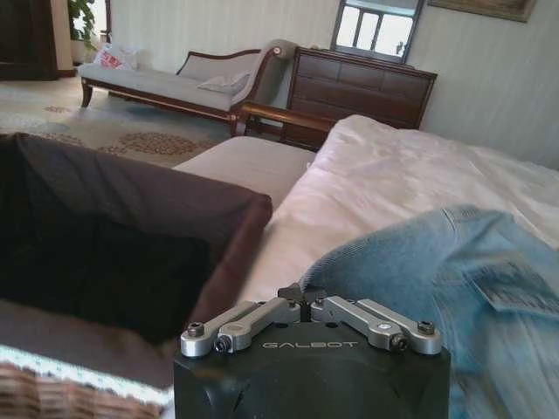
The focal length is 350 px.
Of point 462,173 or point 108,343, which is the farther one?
point 462,173

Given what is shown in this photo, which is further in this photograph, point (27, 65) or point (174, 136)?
point (27, 65)

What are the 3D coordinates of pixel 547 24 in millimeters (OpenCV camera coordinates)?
(2188, -1558, 2811)

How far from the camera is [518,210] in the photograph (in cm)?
74.3

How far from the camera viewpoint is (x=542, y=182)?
113.9cm

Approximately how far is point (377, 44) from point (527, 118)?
151.4 cm

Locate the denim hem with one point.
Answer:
(411,253)

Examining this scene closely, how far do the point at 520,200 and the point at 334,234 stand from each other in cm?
64.7

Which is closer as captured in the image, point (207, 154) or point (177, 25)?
point (207, 154)

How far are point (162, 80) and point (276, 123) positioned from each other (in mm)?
1161

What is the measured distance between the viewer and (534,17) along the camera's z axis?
2812 mm

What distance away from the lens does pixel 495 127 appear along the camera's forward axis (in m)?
3.178

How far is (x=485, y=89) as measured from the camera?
3.088 meters

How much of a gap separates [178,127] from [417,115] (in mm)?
2107

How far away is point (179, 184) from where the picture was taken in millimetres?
517

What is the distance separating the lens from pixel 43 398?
0.276 meters

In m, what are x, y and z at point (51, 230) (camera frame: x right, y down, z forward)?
(-0.372, 0.026, 0.554)

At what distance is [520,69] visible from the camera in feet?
9.740
